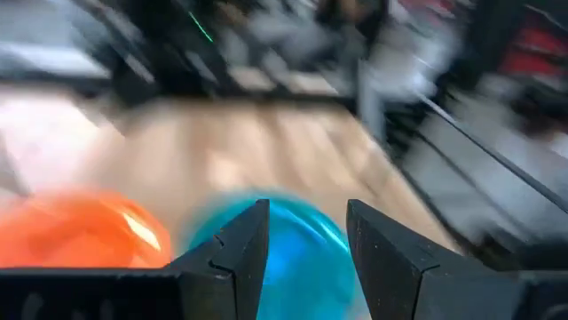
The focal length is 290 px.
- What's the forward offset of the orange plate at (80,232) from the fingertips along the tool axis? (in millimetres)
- 128 millimetres
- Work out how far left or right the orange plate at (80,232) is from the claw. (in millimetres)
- 200 millimetres left
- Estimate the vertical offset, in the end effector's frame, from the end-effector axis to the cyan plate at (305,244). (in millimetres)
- 122 millimetres down
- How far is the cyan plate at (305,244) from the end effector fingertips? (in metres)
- 0.194 metres
